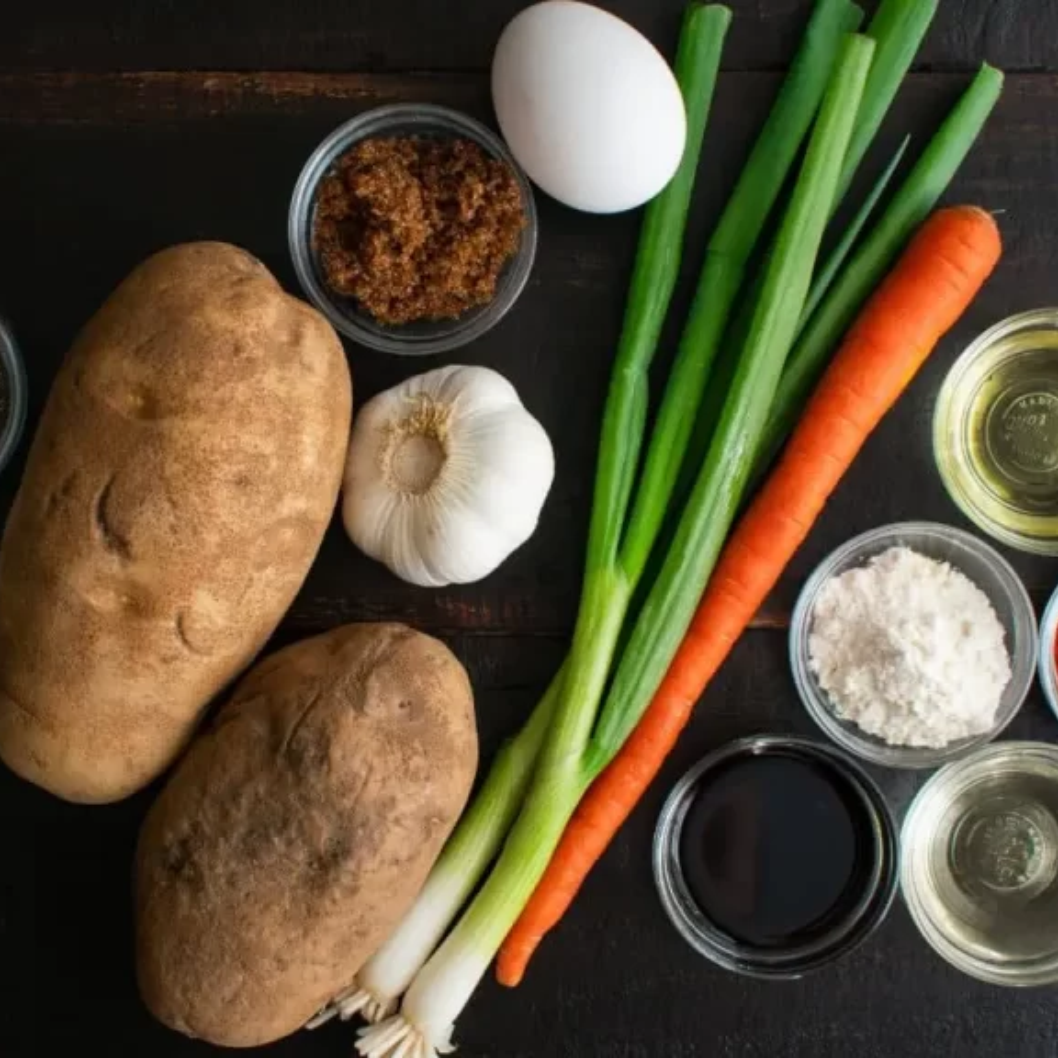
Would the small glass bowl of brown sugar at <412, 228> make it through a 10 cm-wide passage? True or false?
true
